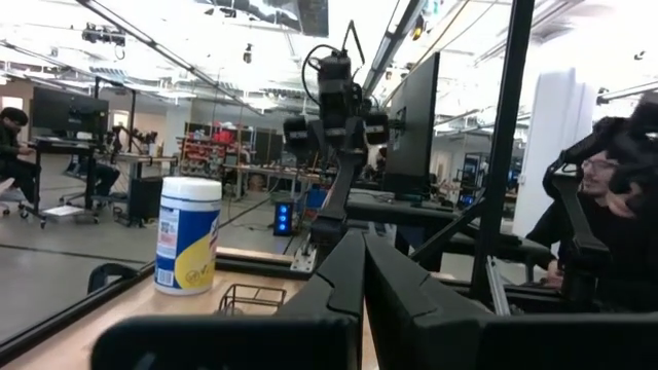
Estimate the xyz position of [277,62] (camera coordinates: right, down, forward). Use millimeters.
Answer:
(-690, -1585, 4185)

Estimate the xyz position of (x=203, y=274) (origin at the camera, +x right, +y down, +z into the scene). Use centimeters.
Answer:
(-15.4, 10.4, 39.7)

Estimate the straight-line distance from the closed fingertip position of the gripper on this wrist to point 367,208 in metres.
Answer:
0.587

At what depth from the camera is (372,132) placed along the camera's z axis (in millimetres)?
574

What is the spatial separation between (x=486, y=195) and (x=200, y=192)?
437 mm

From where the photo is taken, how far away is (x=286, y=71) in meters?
4.234

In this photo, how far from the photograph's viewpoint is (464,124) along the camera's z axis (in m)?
3.924

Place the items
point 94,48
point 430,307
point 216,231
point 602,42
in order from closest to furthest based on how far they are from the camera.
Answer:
point 430,307 < point 216,231 < point 602,42 < point 94,48

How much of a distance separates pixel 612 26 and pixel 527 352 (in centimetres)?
402.8

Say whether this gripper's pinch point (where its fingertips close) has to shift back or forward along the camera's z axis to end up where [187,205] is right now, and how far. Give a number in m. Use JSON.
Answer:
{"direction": "forward", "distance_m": 0.276}

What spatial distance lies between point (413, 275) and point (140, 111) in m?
4.938

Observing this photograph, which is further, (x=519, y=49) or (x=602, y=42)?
(x=602, y=42)

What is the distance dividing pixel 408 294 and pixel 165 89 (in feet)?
15.812

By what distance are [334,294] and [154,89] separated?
4855 mm

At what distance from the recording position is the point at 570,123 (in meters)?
2.945

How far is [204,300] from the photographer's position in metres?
0.385

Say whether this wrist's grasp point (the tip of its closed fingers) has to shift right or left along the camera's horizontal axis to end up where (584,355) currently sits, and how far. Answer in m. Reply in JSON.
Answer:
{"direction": "right", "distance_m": 0.017}

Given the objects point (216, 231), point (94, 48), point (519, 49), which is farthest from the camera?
point (94, 48)

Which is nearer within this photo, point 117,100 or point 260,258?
point 260,258

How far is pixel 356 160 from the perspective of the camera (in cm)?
57.7

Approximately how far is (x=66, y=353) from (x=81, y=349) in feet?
0.034

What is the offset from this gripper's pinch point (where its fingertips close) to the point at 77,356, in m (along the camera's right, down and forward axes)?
(-0.220, 0.120, 0.163)

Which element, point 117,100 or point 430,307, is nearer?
point 430,307

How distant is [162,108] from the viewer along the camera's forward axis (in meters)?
4.262

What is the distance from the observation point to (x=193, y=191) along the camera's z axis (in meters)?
0.390

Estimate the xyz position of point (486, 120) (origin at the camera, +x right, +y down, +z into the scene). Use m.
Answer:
(1.800, -0.781, 3.851)

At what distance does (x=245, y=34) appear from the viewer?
4067 mm
